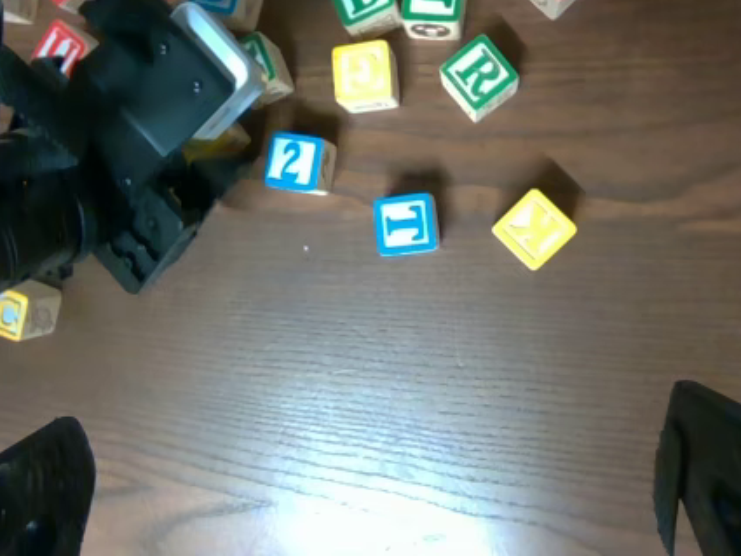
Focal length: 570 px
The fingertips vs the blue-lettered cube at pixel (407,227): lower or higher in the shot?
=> Lower
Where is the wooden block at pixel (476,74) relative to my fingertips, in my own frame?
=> Right 5.9 cm, up 2.9 cm, forward 22.3 cm
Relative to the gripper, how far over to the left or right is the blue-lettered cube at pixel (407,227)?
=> Right 2.4 cm
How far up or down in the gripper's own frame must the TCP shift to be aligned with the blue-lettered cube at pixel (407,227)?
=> Down 4.5 cm
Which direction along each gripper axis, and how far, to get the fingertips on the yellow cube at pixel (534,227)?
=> Right 8.7 cm, down 4.0 cm, forward 18.7 cm
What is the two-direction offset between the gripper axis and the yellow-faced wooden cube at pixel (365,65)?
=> Right 0.3 cm, up 3.1 cm
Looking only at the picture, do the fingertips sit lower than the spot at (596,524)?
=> No
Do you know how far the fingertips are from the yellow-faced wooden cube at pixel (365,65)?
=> 24.0 cm
